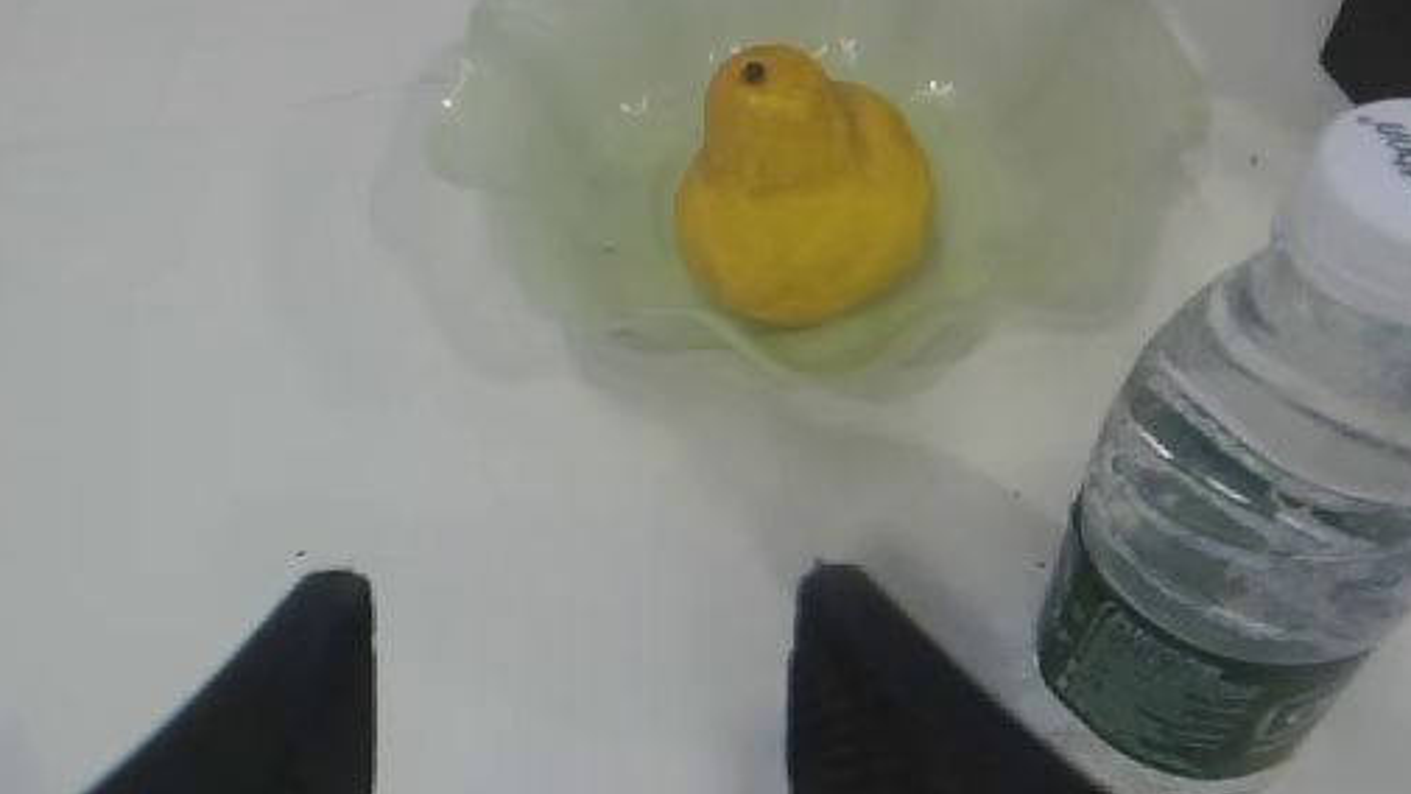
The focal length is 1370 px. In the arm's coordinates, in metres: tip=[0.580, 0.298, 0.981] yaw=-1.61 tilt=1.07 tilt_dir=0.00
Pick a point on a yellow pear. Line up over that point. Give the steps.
Yellow pear: at (797, 188)
Where the gripper would land: below the image
Error right in the image ~ 0.051 m
Error up in the image ~ 0.209 m
Image right, in the arm's axes = (cos(yaw), sin(yaw)) = (cos(-1.61), sin(-1.61)) = (-0.039, -0.999)
Image up, in the arm's axes = (-sin(yaw), cos(yaw)) = (0.999, -0.039)
Move = error right * image right + error up * image up = 0.051 * (-0.039, -0.999) + 0.209 * (0.999, -0.039) = (0.207, -0.059) m
Goal = tip + move = (0.580, 0.298) + (0.207, -0.059) = (0.787, 0.239) m
Length of the move = sqrt(0.207**2 + (-0.059)**2) = 0.215 m
Lined up already (within 0.02 m)? 0.215 >= 0.02, so no
